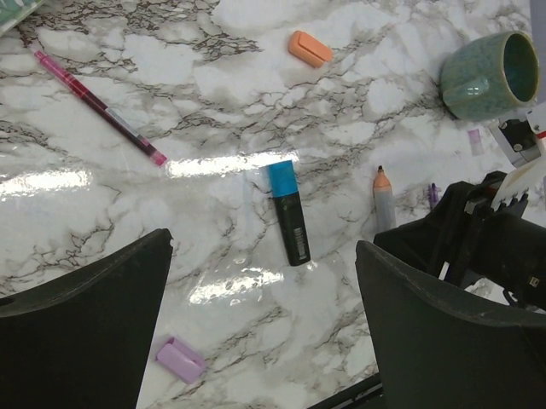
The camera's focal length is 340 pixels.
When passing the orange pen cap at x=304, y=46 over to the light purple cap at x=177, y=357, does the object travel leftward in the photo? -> Yes.
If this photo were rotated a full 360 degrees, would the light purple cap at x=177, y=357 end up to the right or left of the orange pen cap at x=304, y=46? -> Left.
